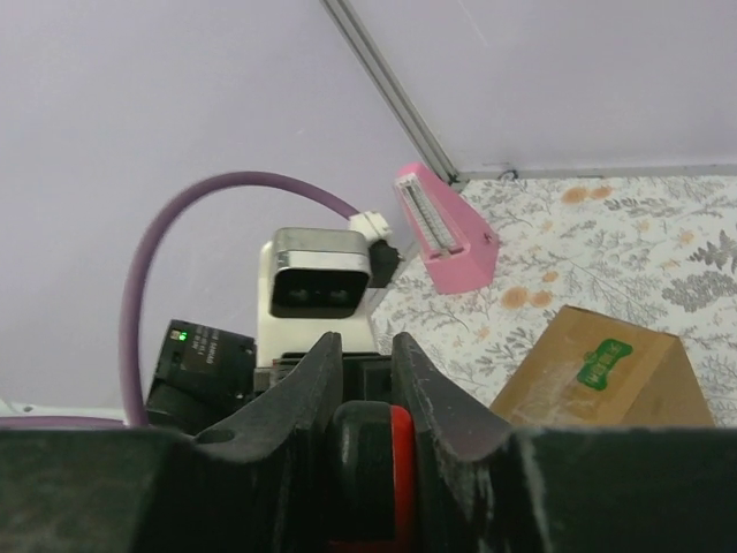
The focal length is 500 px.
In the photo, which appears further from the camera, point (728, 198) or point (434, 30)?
point (434, 30)

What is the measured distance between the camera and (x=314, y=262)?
21.1 centimetres

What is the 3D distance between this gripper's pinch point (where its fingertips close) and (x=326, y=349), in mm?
20

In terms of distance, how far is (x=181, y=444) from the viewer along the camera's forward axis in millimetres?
40

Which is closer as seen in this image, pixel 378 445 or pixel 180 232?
pixel 378 445

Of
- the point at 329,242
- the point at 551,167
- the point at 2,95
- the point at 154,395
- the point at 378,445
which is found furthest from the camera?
the point at 551,167

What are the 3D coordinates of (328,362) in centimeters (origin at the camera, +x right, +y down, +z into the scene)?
(-1.0, 2.1, 12.0)

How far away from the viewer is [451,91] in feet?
2.79

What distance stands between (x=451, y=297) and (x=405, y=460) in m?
0.69

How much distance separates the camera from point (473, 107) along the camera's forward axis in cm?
85.2

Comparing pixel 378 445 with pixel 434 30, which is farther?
pixel 434 30

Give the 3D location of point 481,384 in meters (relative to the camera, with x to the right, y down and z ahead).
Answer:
(0.143, 0.136, 0.628)

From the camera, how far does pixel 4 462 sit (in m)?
0.03

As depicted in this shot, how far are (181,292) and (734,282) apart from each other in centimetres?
71.7

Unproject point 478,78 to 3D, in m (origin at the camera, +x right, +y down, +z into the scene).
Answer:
(0.175, -0.315, 0.794)

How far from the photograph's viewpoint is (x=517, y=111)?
79.8cm

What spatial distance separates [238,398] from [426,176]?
0.48m

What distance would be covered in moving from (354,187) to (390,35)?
26.2 centimetres

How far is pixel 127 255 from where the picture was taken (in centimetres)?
70.7

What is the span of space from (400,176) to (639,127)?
0.34 m

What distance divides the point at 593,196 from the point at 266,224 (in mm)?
513

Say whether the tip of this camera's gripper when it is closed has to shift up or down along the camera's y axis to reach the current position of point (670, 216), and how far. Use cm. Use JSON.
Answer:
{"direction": "up", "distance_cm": 9.7}

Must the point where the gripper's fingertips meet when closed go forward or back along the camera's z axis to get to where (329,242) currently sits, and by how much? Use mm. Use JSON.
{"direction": "forward", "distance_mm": 69}

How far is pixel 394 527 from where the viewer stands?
3.39 inches

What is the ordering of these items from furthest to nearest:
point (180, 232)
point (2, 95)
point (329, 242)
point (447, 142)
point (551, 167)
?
point (447, 142)
point (551, 167)
point (180, 232)
point (2, 95)
point (329, 242)

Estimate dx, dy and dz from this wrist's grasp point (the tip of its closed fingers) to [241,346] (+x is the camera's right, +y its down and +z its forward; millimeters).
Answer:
(-76, 22, 151)

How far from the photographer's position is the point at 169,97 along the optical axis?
27.89 inches
